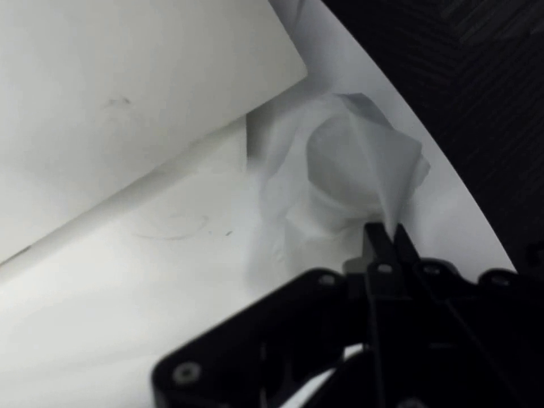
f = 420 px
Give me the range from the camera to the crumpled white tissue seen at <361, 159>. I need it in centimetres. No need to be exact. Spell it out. Seventeen centimetres.
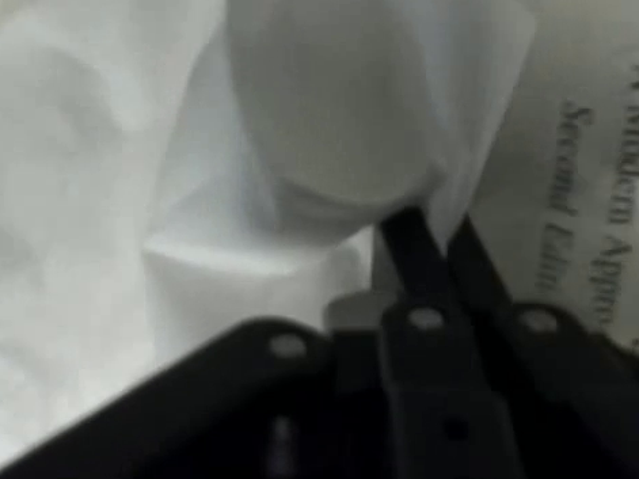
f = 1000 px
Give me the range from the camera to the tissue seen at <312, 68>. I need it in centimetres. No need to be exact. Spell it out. Sixteen centimetres.
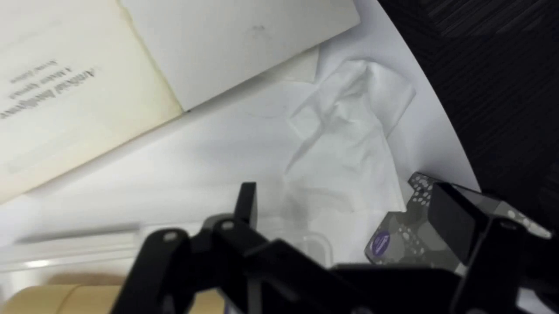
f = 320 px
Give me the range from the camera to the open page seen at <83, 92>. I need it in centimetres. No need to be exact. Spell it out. Twenty-eight centimetres.
